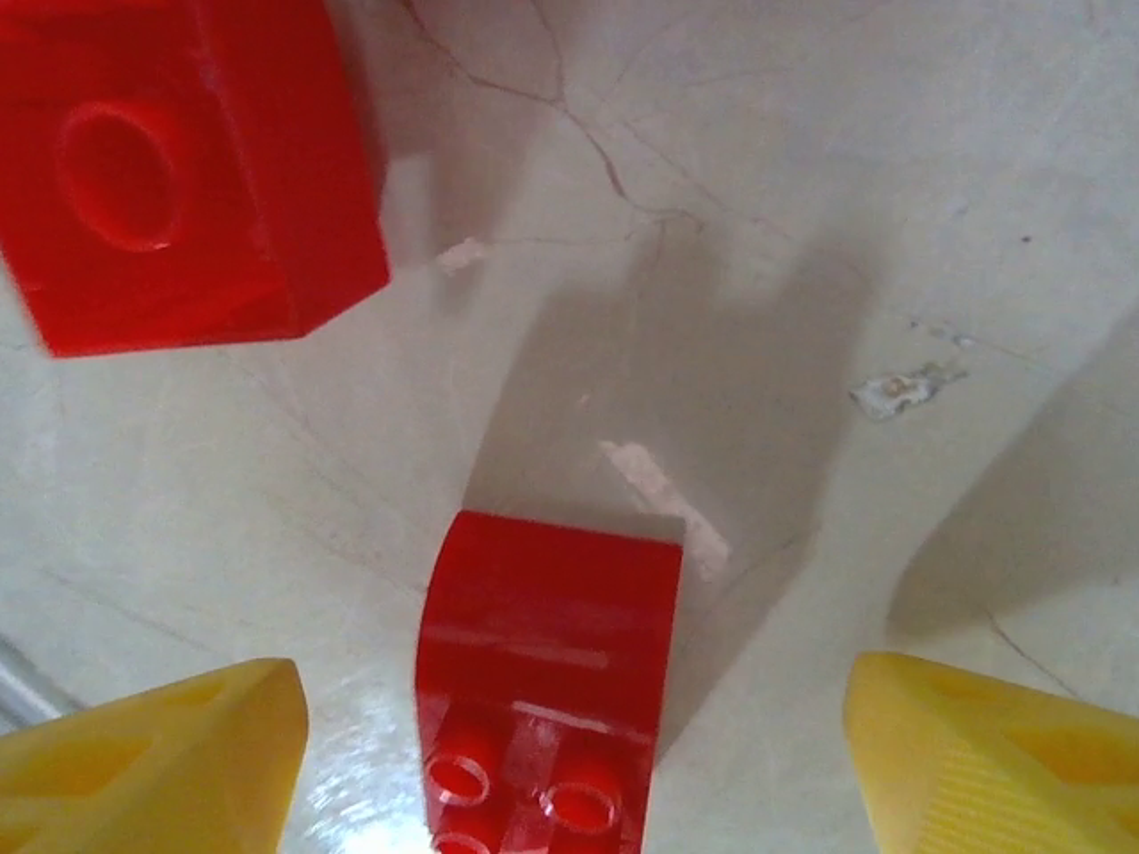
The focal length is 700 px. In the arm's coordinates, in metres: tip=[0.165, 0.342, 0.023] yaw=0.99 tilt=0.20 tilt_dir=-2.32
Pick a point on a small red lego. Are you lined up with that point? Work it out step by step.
Small red lego: at (547, 621)
Going straight down, the gripper lands at: (572, 693)
Offset right in the image: about -0.002 m
Offset up in the image: about 0.013 m
Image right, in the arm's axes = (cos(yaw), sin(yaw)) = (cos(0.99), sin(0.99)) = (0.549, 0.836)
Image up, in the arm's axes = (-sin(yaw), cos(yaw)) = (-0.836, 0.549)
Move = offset right * image right + offset up * image up = -0.002 * (0.549, 0.836) + 0.013 * (-0.836, 0.549) = (-0.012, 0.005) m
Target = tip + move = (0.165, 0.342) + (-0.012, 0.005) = (0.153, 0.347) m
Distance to move = sqrt((-0.012)^2 + 0.005^2) = 0.013 m
Lined up (within 0.02 m)? 0.013 < 0.02, so yes
